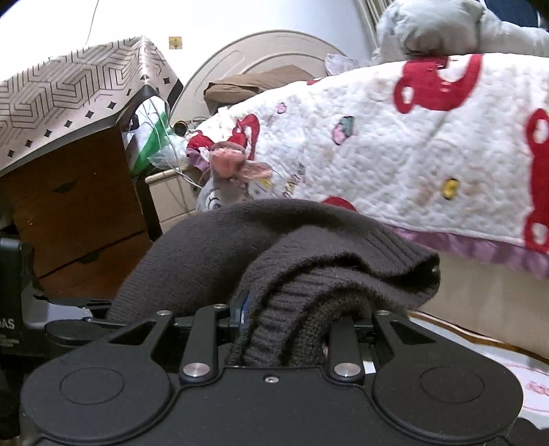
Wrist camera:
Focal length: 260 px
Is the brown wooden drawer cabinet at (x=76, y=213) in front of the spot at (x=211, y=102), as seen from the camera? yes
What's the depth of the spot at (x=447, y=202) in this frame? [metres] 0.391 m, roughly.
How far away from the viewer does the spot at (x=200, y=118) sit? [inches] 43.0 in from the camera.
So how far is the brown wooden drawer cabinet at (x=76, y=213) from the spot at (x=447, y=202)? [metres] I'd say 0.803 m.
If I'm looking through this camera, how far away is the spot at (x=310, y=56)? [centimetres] Close to 134.0 cm.
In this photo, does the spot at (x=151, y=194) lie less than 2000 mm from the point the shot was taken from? yes
